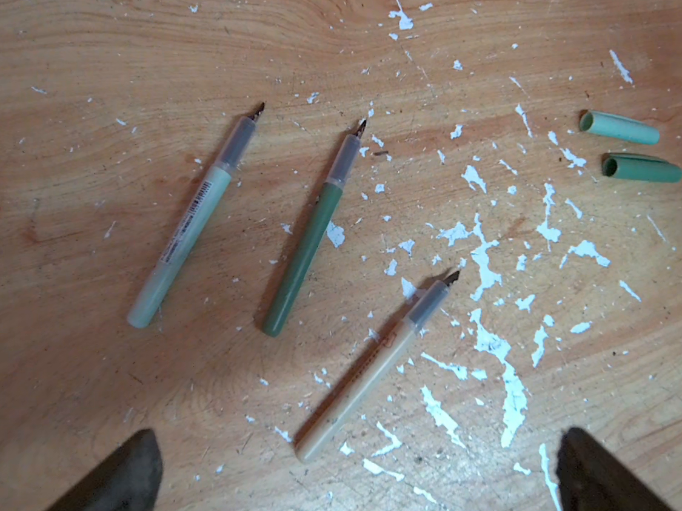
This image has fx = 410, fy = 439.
1. To centre the pale green pen at (216, 181) by trimming the frame, which side should I trim, right or left?
Right
2. Seen through the front of a slide of this image, which side holds the pale green pen at (216, 181), right or left?
Left
